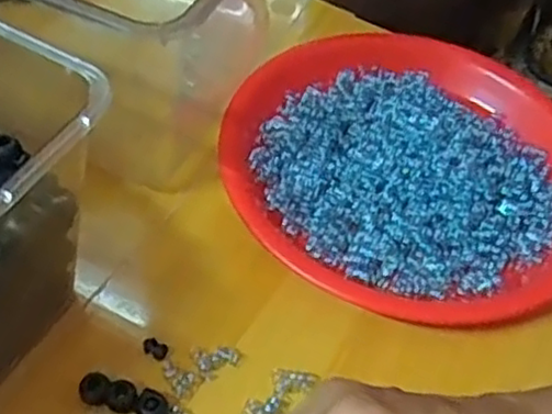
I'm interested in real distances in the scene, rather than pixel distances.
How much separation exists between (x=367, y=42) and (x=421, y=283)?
20.2 cm

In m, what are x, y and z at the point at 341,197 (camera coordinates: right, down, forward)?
(0.039, -0.006, 0.441)

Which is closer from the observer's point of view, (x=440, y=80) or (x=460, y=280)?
(x=460, y=280)

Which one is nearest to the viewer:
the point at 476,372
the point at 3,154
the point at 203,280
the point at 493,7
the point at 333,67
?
the point at 3,154

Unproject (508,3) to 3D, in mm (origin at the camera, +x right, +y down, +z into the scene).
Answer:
(377, -330, 1232)

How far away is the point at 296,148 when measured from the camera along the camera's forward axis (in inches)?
18.07

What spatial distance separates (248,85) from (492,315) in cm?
20.5

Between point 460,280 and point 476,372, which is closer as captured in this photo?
point 460,280

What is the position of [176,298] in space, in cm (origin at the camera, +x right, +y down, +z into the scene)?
(-5.7, 5.2, 41.8)

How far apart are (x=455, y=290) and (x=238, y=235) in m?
0.125

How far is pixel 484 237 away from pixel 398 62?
158mm

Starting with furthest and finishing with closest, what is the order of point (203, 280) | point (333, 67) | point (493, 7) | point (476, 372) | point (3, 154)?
1. point (493, 7)
2. point (476, 372)
3. point (333, 67)
4. point (203, 280)
5. point (3, 154)

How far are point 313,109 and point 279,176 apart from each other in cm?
6.3

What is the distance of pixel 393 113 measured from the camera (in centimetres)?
48.8

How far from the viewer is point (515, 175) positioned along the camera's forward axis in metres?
0.470

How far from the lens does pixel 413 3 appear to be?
120.1 cm

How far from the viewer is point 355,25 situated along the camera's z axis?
0.599 metres

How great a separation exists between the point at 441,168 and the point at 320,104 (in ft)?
0.296

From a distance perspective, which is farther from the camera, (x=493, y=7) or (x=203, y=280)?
(x=493, y=7)

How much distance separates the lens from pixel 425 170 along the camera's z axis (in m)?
0.452

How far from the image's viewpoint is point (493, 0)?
4.007 feet

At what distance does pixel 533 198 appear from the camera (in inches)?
18.09

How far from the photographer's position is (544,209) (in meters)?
0.457
